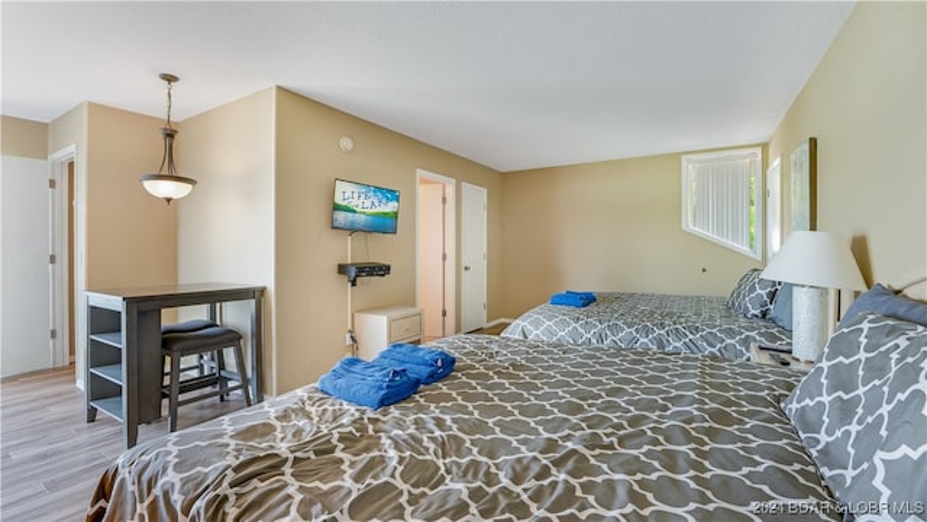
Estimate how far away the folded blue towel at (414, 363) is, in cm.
174.3
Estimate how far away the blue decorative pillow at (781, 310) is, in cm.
263.0
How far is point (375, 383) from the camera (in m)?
1.46
